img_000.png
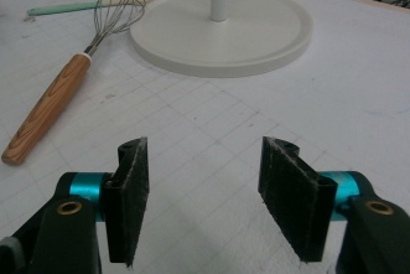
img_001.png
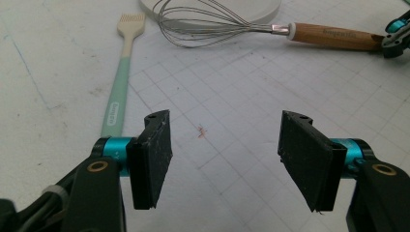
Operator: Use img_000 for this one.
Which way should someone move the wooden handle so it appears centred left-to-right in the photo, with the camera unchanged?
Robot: Right.
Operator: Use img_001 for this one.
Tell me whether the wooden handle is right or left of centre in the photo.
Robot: Right.
